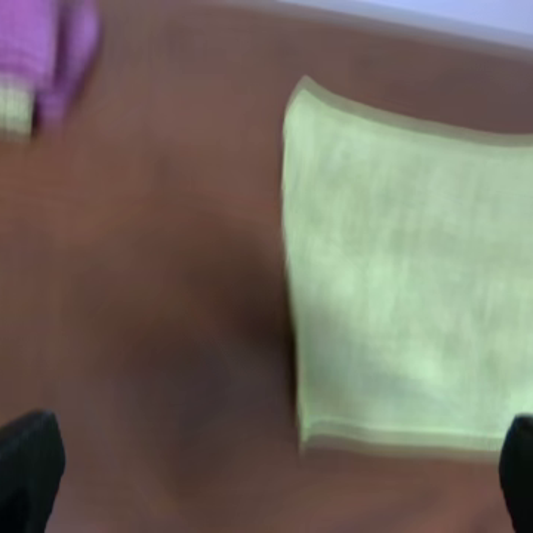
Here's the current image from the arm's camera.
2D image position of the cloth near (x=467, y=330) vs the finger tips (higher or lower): Higher
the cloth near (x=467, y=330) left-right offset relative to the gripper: Right: 14 centimeters
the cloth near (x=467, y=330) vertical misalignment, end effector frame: Down: 13 centimeters
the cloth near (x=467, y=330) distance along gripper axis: 23 centimeters
